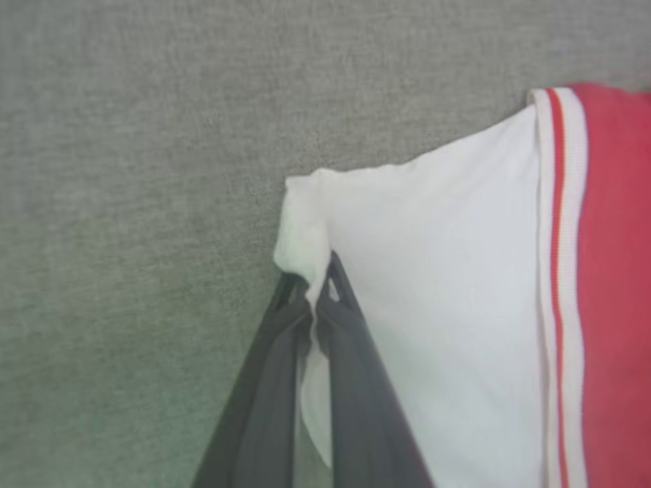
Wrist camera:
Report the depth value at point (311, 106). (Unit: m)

Its depth is about 0.108 m.

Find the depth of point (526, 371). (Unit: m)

That's 0.122 m.

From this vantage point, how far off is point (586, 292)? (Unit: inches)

I'd say 4.8 in.

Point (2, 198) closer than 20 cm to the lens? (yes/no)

yes

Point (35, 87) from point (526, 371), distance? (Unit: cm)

I get 18.8 cm.

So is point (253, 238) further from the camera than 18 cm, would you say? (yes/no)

no

